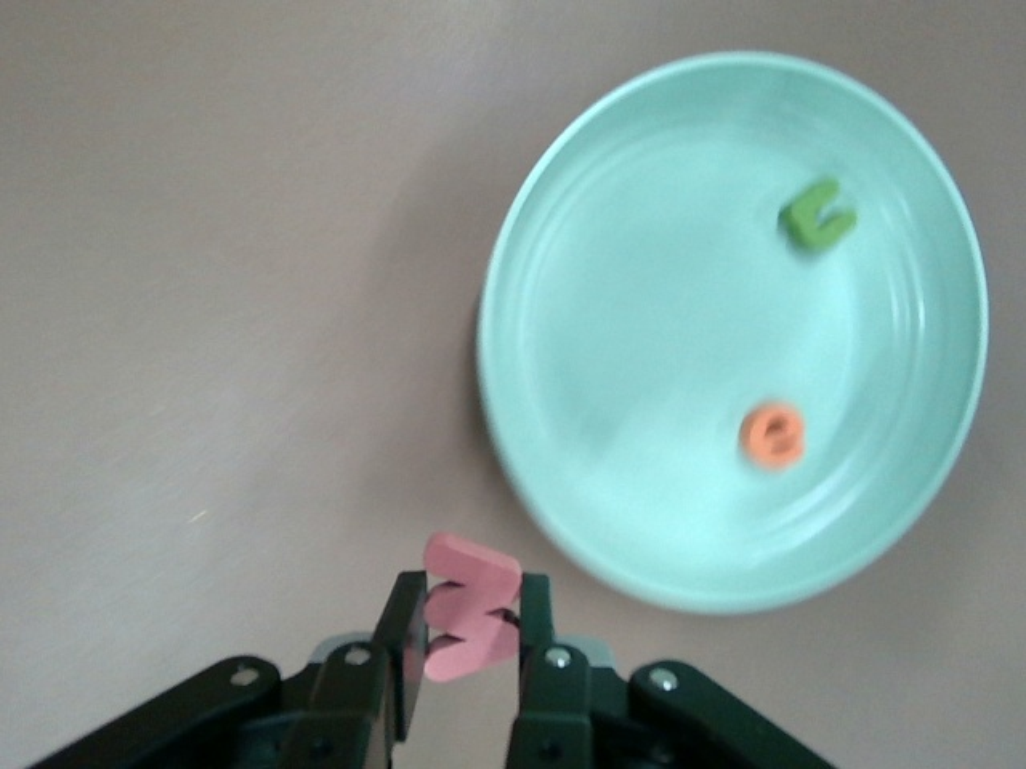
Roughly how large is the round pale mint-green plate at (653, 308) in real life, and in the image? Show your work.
Actual size ≈ 20.2 cm
Edges: (732, 53), (732, 611)
Apparent size = 611 − 53 = 558 px
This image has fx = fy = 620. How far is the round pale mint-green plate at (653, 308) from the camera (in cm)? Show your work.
Distance from the camera = focal length × actual size / apparent size = 620 × 20.2 / 558 = 22.4 cm
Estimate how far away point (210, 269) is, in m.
0.22
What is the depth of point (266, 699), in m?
0.11
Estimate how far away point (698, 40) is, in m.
0.24
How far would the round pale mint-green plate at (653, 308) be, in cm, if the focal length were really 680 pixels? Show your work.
Distance from the camera = focal length × actual size / apparent size = 680 × 20.2 / 558 = 24.6 cm
